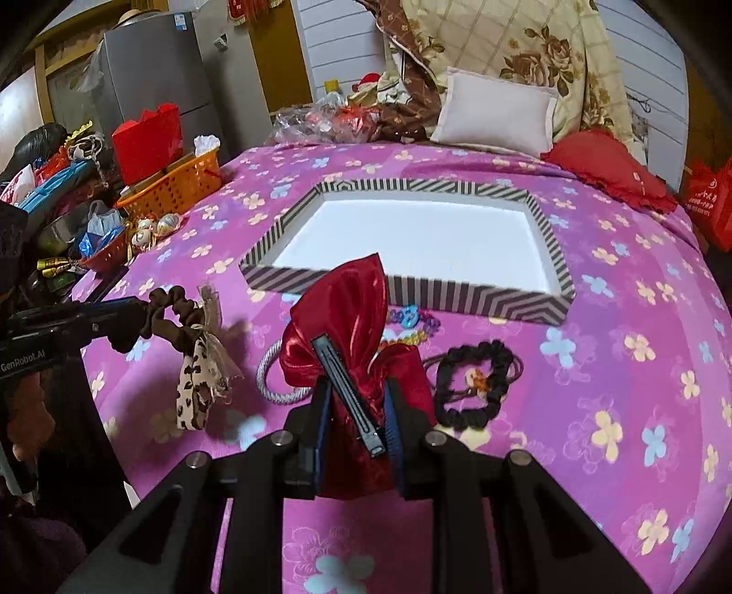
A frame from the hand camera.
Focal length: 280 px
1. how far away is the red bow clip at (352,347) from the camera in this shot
Its depth is about 4.5 inches.
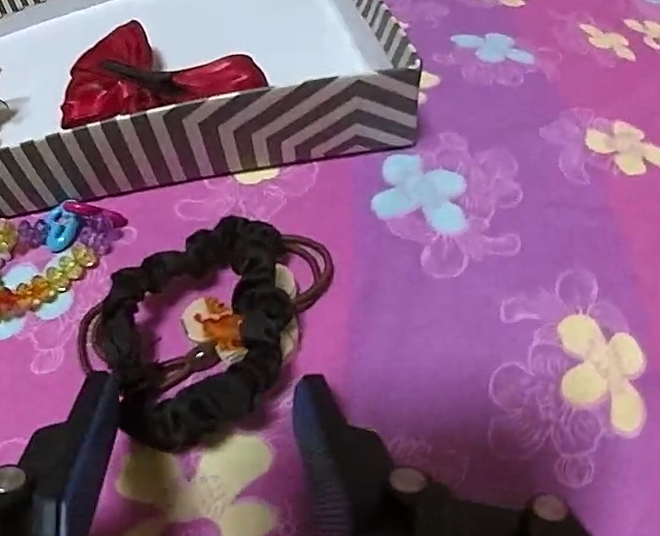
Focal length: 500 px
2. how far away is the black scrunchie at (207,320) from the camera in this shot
Its depth is about 5.5 inches.
